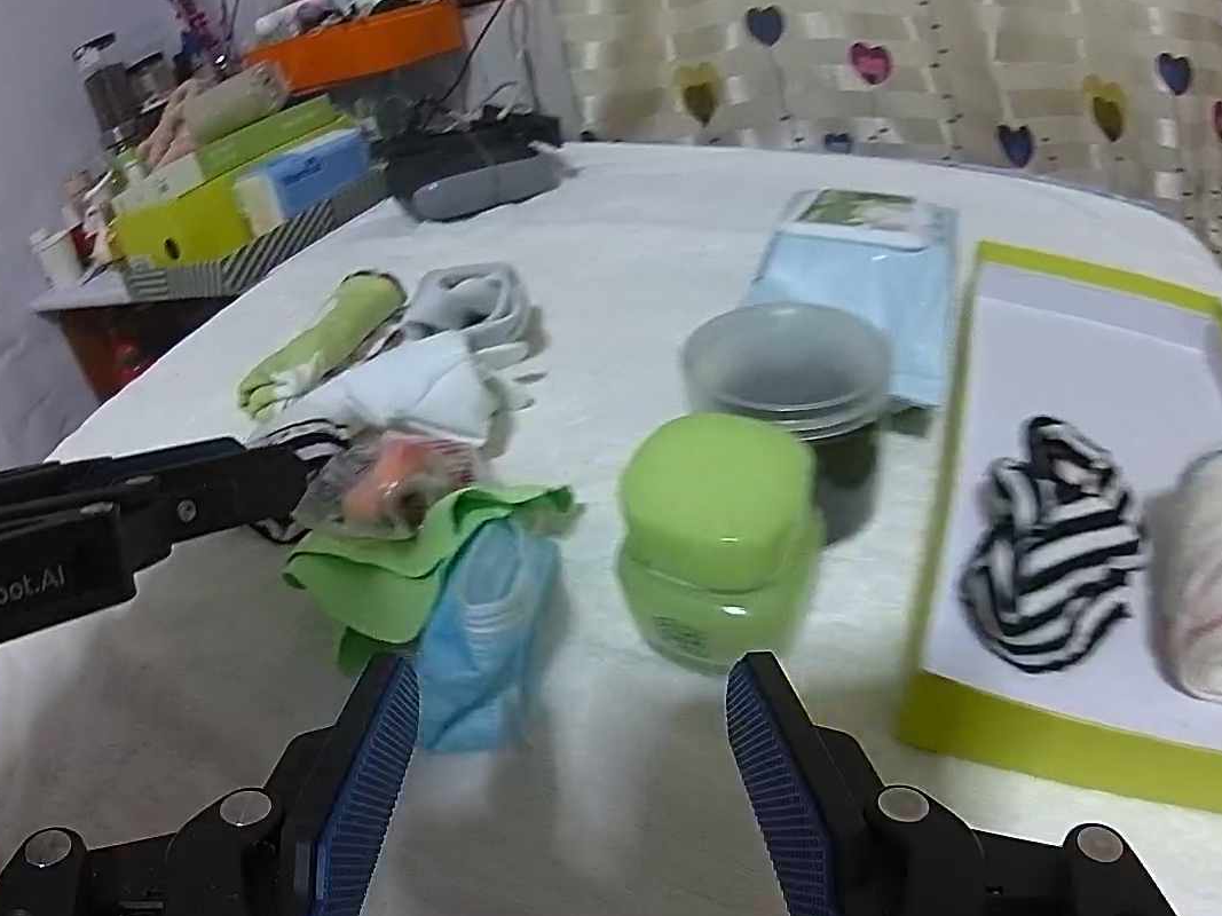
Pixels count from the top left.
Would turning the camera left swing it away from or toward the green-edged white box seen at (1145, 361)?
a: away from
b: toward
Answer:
a
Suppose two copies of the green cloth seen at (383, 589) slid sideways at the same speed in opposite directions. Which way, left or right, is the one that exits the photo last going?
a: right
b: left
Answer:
a
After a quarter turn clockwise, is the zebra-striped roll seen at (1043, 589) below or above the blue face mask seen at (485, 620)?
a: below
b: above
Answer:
a
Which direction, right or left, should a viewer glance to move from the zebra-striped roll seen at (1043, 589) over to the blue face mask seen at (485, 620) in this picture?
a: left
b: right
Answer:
a
